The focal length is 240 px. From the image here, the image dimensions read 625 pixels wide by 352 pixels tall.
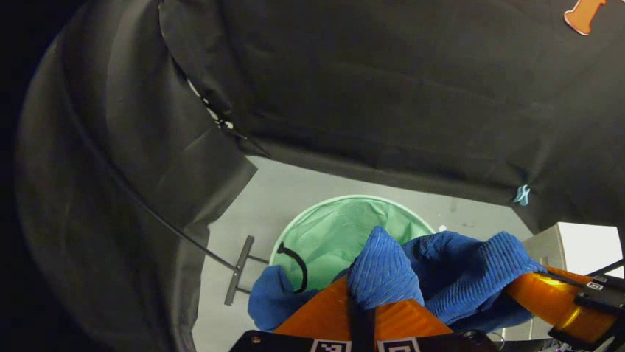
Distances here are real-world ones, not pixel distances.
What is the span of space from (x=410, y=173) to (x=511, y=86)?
0.615 meters

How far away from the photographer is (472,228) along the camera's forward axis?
89.9cm

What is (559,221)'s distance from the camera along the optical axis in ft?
2.755

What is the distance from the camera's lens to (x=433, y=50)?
0.493 meters

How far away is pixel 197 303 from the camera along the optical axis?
719 millimetres

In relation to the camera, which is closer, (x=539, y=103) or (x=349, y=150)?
(x=539, y=103)

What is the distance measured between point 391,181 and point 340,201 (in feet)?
1.843

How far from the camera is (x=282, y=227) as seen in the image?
35.87 inches

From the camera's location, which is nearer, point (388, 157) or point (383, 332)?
point (383, 332)

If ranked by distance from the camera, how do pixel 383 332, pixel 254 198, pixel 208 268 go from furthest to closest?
pixel 254 198, pixel 208 268, pixel 383 332

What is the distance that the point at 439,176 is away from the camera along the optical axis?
3.111 feet

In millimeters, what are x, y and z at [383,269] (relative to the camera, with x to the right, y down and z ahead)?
(37, 60, 117)

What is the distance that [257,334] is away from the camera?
0.226ft

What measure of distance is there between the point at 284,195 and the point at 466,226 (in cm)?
85.4

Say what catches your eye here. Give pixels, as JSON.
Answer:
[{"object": "blue knit garment", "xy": [454, 268]}, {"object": "green mesh laundry hamper", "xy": [334, 228]}]

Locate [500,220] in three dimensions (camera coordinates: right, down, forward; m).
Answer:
(0.942, 0.269, 0.904)

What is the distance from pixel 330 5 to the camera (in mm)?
444

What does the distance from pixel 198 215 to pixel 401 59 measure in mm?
975
